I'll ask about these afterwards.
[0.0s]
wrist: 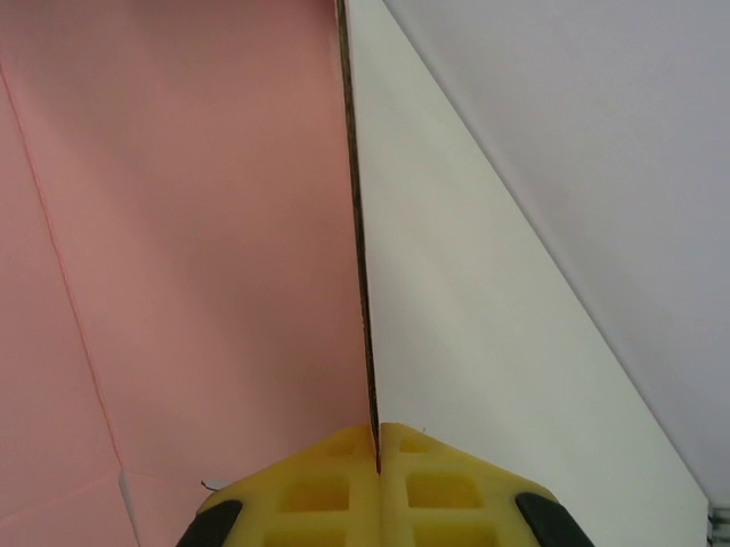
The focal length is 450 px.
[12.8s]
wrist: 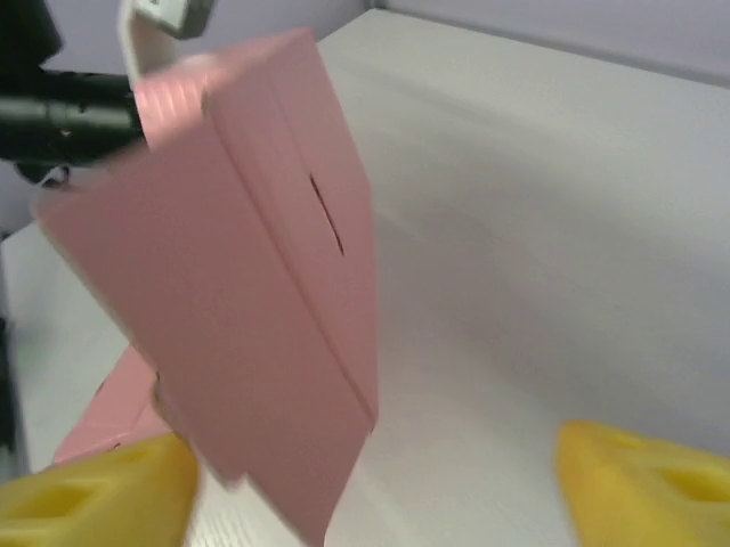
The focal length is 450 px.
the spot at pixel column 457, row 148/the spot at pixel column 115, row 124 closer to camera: The spot at pixel column 115, row 124
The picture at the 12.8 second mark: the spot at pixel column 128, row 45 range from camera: 20.3cm
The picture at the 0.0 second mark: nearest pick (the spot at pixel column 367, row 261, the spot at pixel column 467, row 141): The spot at pixel column 367, row 261
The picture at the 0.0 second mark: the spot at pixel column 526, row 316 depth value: 39.6cm
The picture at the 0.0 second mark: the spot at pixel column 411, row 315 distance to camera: 31.0cm
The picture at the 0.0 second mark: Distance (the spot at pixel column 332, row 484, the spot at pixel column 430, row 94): 40.7cm
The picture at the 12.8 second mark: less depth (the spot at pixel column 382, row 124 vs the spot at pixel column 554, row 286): The spot at pixel column 554, row 286
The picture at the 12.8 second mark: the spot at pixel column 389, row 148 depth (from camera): 49.0cm
